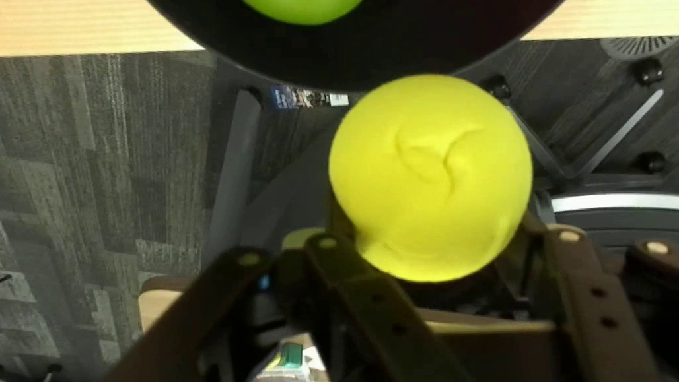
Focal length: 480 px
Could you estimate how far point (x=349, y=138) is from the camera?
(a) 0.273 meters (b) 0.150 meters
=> (b)
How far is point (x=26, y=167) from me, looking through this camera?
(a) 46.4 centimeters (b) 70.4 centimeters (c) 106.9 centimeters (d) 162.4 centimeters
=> (d)
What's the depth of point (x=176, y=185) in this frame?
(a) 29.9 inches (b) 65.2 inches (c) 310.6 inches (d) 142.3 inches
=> (b)
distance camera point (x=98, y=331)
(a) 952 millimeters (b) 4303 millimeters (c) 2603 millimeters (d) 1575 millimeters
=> (c)
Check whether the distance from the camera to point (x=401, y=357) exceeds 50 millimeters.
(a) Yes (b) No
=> (a)
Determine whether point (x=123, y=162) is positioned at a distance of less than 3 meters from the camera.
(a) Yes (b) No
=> (a)
